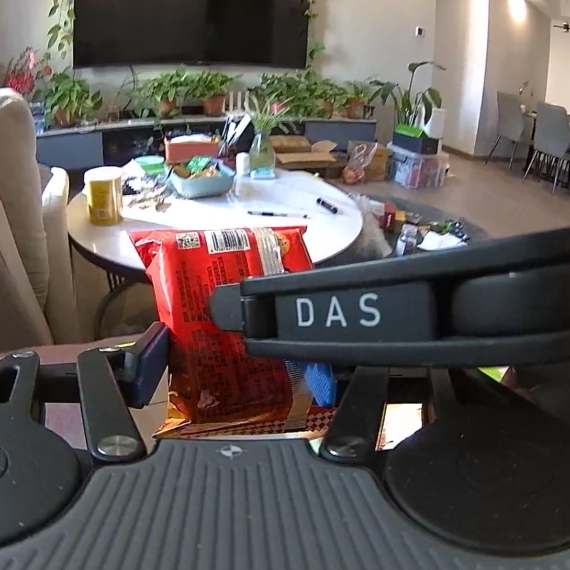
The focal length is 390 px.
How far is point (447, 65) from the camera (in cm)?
332.1
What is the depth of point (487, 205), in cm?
253.1
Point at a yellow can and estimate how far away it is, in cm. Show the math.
Location: (101, 181)
Opposite edges: (102, 167), (103, 225)
Span in the image = sqrt((103 - 102)^2 + (225 - 167)^2) = 58 px
True span ≈ 13.5 cm
Depth = focal length * true span / span in the image = 390 * 13.5 / 58 = 90.8 cm
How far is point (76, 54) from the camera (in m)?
2.046
